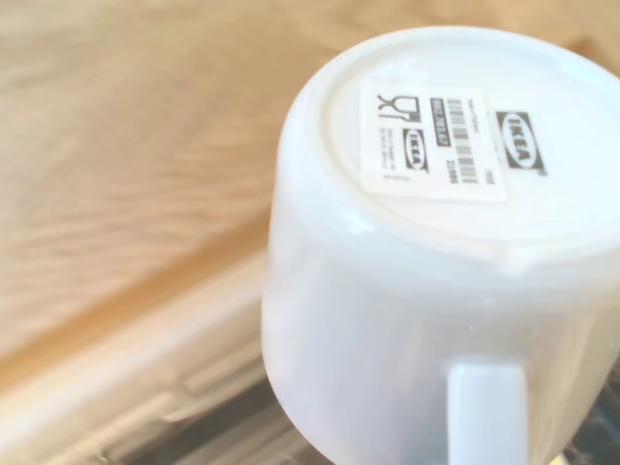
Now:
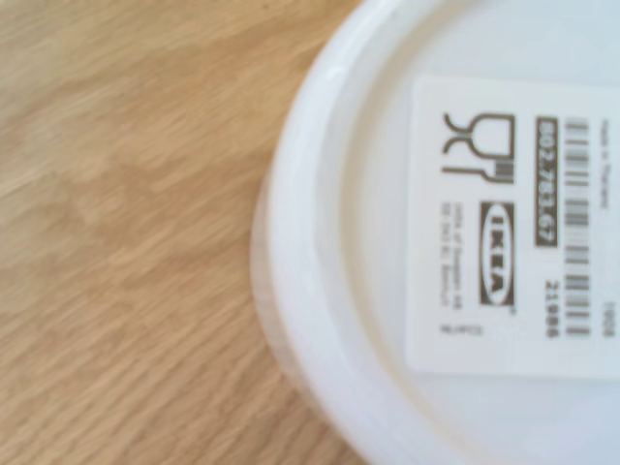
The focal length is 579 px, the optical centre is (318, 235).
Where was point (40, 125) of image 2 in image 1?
out of view
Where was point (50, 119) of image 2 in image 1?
out of view
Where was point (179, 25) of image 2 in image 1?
out of view
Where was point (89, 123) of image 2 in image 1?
out of view
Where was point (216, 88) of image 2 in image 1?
out of view
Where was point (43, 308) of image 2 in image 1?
out of view
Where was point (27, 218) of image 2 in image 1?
out of view
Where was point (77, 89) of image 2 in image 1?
out of view
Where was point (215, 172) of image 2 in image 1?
[50, 35]
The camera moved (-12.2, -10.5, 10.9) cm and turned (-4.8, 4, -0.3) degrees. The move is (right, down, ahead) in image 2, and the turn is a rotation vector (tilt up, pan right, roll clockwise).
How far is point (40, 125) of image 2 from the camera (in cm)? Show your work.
Match in image 1: out of view, so can't triangulate
Depth ≈ 15.3 cm
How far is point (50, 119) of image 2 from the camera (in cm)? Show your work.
Match in image 1: out of view, so can't triangulate
Depth ≈ 15.4 cm
